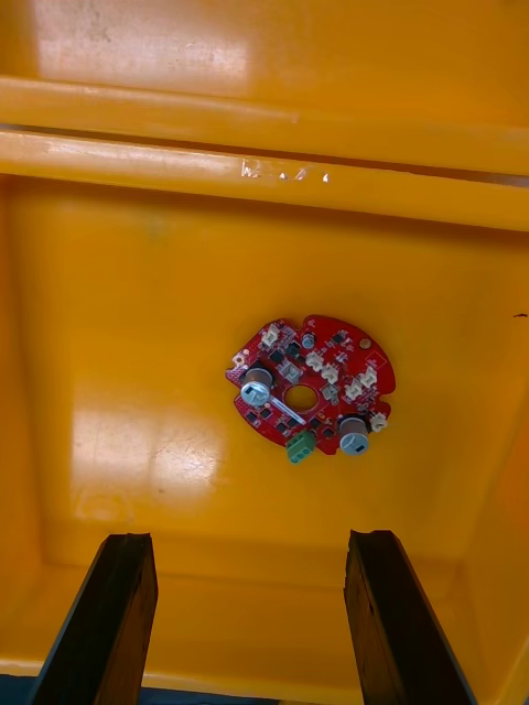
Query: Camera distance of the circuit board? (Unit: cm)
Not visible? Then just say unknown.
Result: Estimated at 24.5 centimeters.
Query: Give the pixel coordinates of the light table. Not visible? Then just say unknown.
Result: unknown
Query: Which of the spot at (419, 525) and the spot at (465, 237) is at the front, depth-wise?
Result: the spot at (465, 237)
